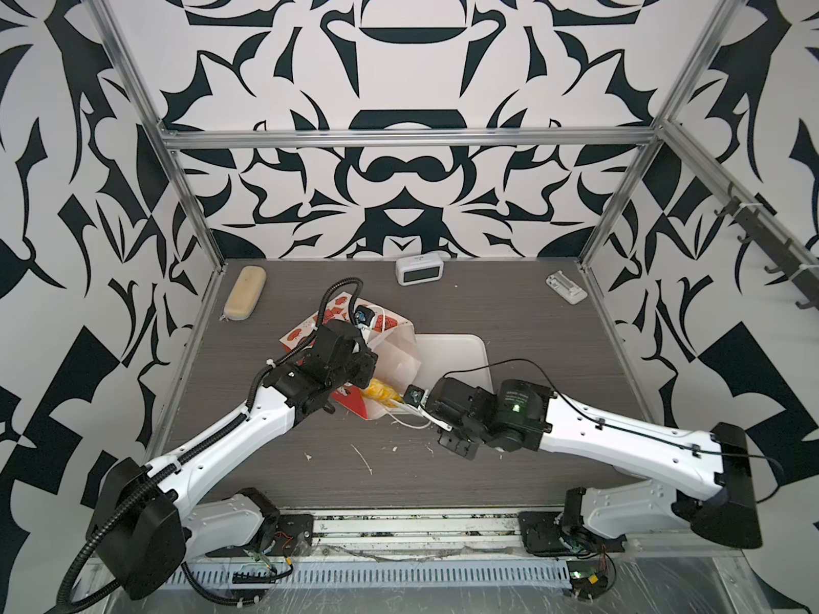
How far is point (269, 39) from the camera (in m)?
0.80
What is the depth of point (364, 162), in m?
1.03
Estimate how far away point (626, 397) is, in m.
0.96
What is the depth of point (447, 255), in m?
1.27
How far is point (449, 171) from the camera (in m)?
1.04
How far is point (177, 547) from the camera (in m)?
0.44
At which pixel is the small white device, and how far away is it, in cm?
(561, 283), 116.2 cm
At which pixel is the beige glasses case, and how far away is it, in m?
(243, 297), 1.103 m
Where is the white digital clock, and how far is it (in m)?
(416, 269), 1.117 m
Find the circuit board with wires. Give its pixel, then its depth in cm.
(589, 578), 71.0 cm
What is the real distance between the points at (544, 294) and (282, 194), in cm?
82.0
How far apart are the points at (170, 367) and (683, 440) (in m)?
1.07
